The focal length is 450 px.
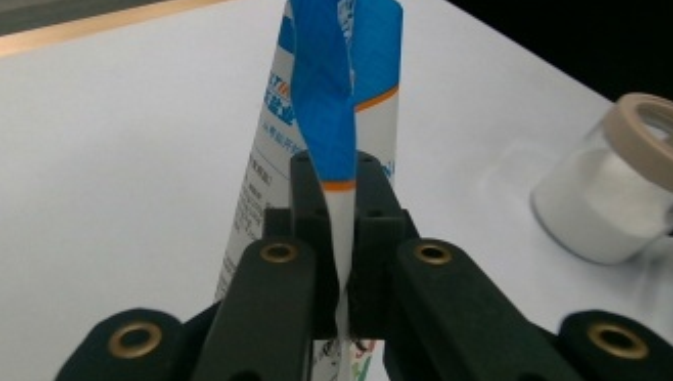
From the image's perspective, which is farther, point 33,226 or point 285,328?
point 33,226

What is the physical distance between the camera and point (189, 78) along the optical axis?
0.33 meters

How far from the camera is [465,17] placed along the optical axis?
0.56m

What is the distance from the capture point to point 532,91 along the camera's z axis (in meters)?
0.48

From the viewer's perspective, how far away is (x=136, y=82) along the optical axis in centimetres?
30.8

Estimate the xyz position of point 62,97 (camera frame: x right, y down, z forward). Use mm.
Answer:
(-180, -61, 278)

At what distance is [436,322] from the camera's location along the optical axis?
0.207 ft

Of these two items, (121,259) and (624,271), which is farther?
(624,271)

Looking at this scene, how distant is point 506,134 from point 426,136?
8.6 centimetres

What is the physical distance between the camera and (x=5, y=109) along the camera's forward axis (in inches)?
10.10

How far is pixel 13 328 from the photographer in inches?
7.16

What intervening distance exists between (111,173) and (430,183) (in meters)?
0.22

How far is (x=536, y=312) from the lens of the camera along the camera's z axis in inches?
11.13

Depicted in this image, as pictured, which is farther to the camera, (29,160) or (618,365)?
(29,160)

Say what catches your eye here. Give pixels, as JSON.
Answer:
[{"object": "pouch", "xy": [326, 64]}]

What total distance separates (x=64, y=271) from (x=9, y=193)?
0.06 metres

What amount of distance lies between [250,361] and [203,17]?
0.39 meters

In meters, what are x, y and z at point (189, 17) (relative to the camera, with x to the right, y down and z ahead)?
(-0.130, -0.152, 0.382)
